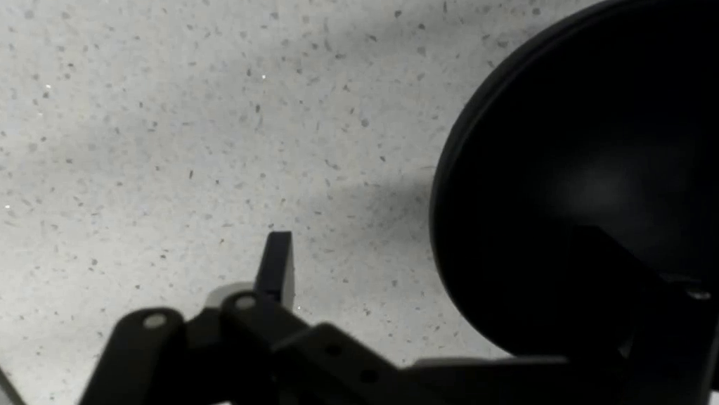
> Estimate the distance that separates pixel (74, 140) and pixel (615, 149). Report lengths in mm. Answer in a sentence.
The vector from pixel (74, 140) to pixel (615, 149) has a length of 198 millimeters.
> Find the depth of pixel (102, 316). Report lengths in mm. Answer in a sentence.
In this image, the depth of pixel (102, 316) is roughly 237 millimeters.
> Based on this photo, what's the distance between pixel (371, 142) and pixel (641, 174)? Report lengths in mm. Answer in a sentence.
Going straight from pixel (371, 142) to pixel (641, 174) covers 95 millimeters.
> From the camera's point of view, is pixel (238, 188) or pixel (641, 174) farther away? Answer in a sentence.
Between pixel (641, 174) and pixel (238, 188), the greater distance from the camera belongs to pixel (238, 188).
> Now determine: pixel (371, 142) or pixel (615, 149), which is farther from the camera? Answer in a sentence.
Comparing pixel (615, 149) and pixel (371, 142), the more distant object is pixel (371, 142).
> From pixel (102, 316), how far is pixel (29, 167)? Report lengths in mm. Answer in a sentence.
The actual distance between pixel (102, 316) and pixel (29, 167) is close to 78 millimeters.
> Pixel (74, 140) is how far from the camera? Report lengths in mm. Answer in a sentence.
Pixel (74, 140) lies at roughly 197 millimeters from the camera.
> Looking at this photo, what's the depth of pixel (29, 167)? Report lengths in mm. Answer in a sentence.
The depth of pixel (29, 167) is 201 millimeters.
